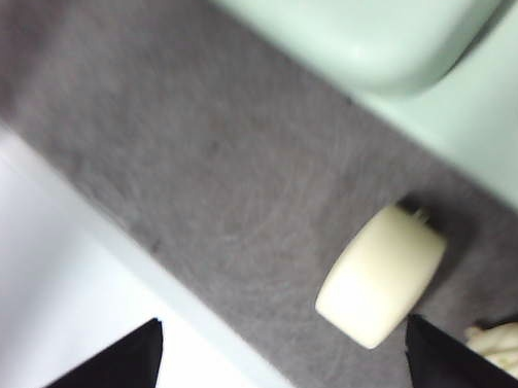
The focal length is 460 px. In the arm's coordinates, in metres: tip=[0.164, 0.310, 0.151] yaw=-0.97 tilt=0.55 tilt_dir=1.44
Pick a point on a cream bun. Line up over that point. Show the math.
Cream bun: at (379, 274)
Spot straight below the gripper: (365, 287)
Error right in the picture: about 0.005 m
Error up in the picture: about 0.006 m
Picture right, in the arm's axes = (cos(yaw), sin(yaw)) = (cos(-0.97), sin(-0.97)) = (0.565, -0.825)
Picture up, in the arm's axes = (-sin(yaw), cos(yaw)) = (0.825, 0.565)
Move = error right * picture right + error up * picture up = 0.005 * (0.565, -0.825) + 0.006 * (0.825, 0.565) = (0.008, -0.001) m
Goal = tip + move = (0.164, 0.310) + (0.008, -0.001) = (0.172, 0.309) m
Distance to move = sqrt(0.008^2 + (-0.001)^2) = 0.008 m
Lined up before the move (within 0.02 m)? 0.008 < 0.02, so yes
